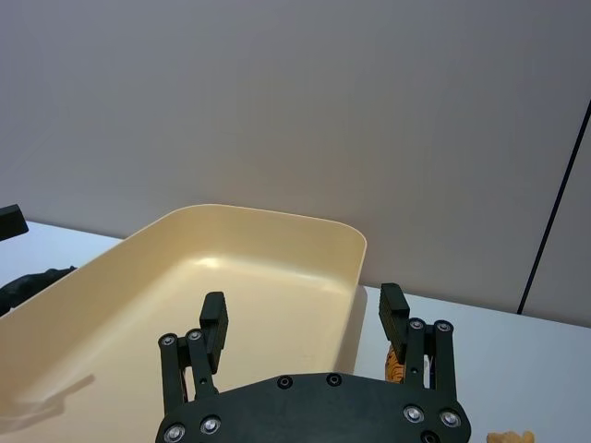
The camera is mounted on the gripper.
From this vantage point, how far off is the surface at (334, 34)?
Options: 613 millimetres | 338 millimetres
338 millimetres
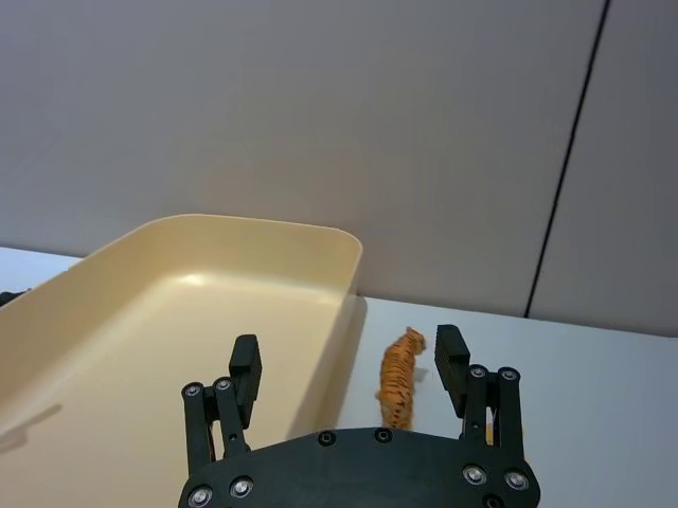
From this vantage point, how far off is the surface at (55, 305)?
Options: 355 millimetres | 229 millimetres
355 millimetres
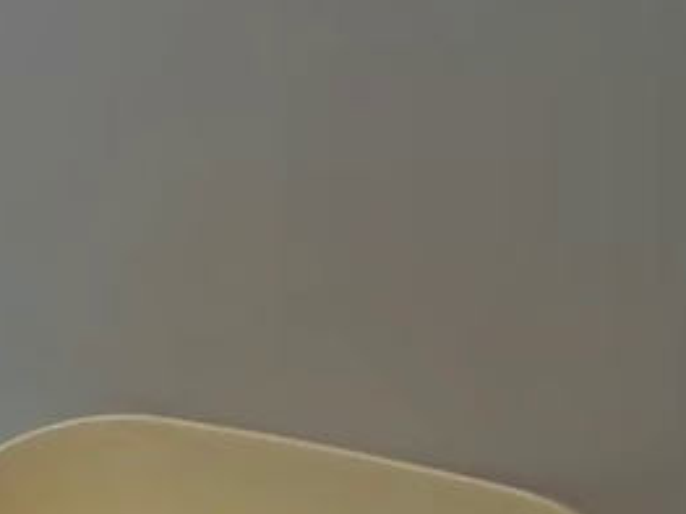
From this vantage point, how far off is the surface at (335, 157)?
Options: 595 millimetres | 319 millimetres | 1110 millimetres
319 millimetres
